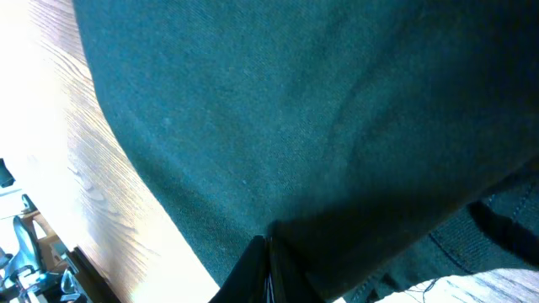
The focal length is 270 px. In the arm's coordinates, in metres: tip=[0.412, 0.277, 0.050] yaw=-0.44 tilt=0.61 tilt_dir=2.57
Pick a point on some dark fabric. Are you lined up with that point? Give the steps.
Dark fabric: at (326, 118)
Spot straight below the gripper: (307, 210)
Gap right in the picture ≈ 0.000 m
Gap up in the picture ≈ 0.039 m
Picture right, in the arm's axes = (cos(yaw), sin(yaw)) = (cos(-0.44), sin(-0.44)) = (0.905, -0.426)
Picture up, in the arm's axes = (-sin(yaw), cos(yaw)) = (0.426, 0.905)
Move = gap right × picture right + gap up × picture up = 0.000 × (0.905, -0.426) + 0.039 × (0.426, 0.905) = (0.017, 0.035) m
New position = tip + move = (0.412, 0.277) + (0.017, 0.035) = (0.429, 0.312) m
Distance to move = √(0.017² + 0.035²) = 0.039 m
Lined up (within 0.02 m)? 0.039 ≥ 0.02, so no
